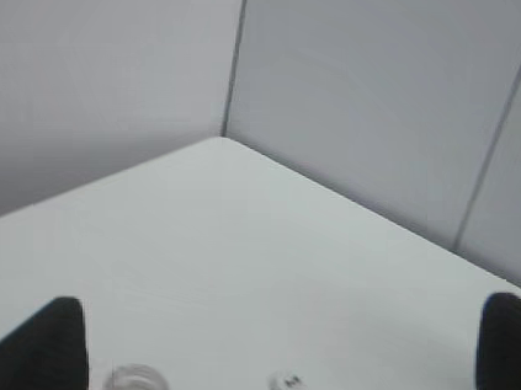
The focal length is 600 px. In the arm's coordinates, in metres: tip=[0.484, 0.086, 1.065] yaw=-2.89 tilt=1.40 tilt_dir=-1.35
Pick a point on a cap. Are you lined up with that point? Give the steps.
Cap: pixel (291, 385)
Where the gripper would land if lowered vertically: below the image
Gap right in the image ≈ 0.067 m
Gap up in the image ≈ 0.262 m
Image right, in the arm's axes = (cos(yaw), sin(yaw)) = (cos(-2.89), sin(-2.89)) = (-0.969, -0.249)
Image up, in the arm's axes = (-sin(yaw), cos(yaw)) = (0.249, -0.969)
Move = gap right · image right + gap up · image up = 0.067 · (-0.969, -0.249) + 0.262 · (0.249, -0.969) = (0.000, -0.271) m
New position = tip + move = (0.484, 0.086) + (0.000, -0.271) = (0.484, -0.185) m
Distance to move = √(0.000² + (-0.271)²) = 0.271 m
Lined up (within 0.02 m)? 0.271 ≥ 0.02, so no
